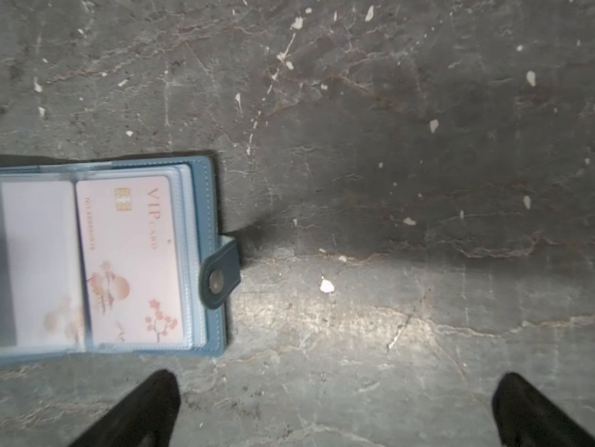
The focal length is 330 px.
Q1. For 'the gripper does not have the pale pink credit card at (126, 214) on its ___ side' to be accurate in the camera view, which word goes in the blank, left or right?
A. left B. right
A1. B

Q2. If the pale pink credit card at (126, 214) were dragged vertically to the bottom of the photo, would the bottom-left quarter contain it?
A. yes B. no
A2. A

